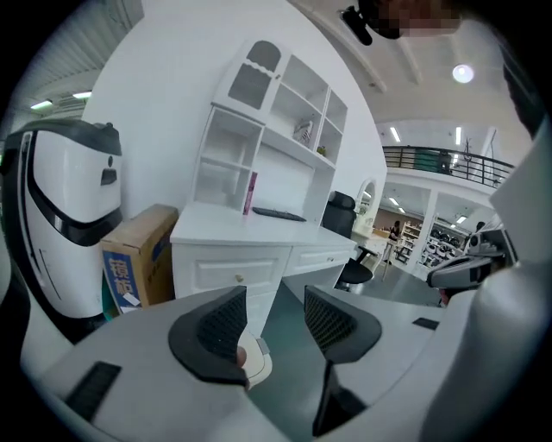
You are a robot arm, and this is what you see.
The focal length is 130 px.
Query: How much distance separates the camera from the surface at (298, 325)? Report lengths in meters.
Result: That's 0.888 m.
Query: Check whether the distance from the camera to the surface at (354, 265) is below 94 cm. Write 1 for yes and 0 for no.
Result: 0
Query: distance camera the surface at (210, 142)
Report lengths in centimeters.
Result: Somewhere near 75.3 cm.
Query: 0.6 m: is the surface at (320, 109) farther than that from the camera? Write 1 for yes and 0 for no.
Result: 1
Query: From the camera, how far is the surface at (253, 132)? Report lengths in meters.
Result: Close to 0.714 m.
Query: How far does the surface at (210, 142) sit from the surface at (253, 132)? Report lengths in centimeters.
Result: roughly 30.4 cm
